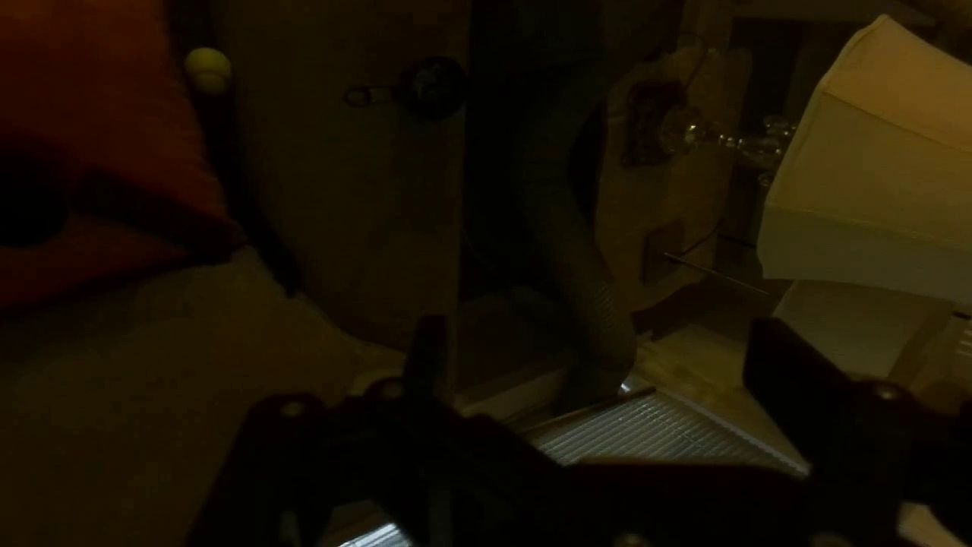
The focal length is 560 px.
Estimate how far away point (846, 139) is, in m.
0.82
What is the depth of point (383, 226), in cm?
79.8
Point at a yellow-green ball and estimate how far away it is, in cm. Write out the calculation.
Location: (207, 65)
Endpoints: (200, 92), (214, 49)
Apparent size = sqrt((214 - 200)^2 + (92 - 49)^2) = 45 px
Physical size: about 6.2 cm
Distance = focal length * physical size / apparent size = 560 * 6.2 / 45 = 77.2 cm
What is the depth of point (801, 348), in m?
0.14
